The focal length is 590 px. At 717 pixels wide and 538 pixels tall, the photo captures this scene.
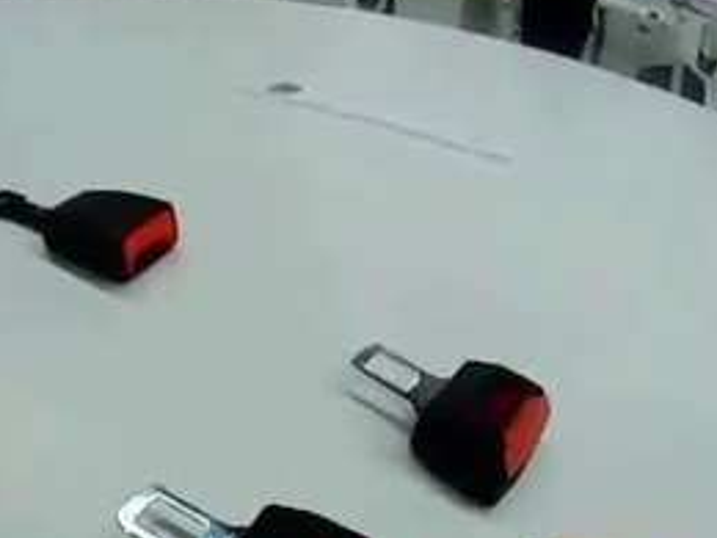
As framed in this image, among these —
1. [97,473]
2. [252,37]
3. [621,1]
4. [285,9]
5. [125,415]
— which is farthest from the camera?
[621,1]

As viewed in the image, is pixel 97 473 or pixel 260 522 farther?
pixel 97 473

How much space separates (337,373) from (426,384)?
0.042 m

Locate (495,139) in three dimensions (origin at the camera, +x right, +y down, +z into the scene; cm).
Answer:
(13.6, -12.2, 54.5)

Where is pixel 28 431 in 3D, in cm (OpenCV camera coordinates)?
(-13.3, 6.8, 20.6)

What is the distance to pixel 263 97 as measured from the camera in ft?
1.914

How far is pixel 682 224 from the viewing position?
458 mm

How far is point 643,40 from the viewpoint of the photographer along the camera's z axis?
262.8 centimetres

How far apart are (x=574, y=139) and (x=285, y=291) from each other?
1.379 ft

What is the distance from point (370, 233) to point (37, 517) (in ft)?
0.840

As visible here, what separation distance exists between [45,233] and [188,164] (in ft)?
0.481

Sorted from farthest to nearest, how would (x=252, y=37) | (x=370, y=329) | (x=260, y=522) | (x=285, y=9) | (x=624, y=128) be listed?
(x=285, y=9), (x=252, y=37), (x=624, y=128), (x=370, y=329), (x=260, y=522)

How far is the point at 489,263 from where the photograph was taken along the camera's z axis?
1.180 feet

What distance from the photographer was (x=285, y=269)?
32.7 cm

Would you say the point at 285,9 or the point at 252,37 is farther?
the point at 285,9

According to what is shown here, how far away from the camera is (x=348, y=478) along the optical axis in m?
0.216

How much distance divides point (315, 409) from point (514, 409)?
84mm

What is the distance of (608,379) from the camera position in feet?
0.933

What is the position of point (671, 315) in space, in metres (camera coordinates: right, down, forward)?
(0.208, 0.026, 0.341)

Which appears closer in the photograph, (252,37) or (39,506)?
(39,506)

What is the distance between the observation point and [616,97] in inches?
31.18

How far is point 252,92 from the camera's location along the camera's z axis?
593 millimetres

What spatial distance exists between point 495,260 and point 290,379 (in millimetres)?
167
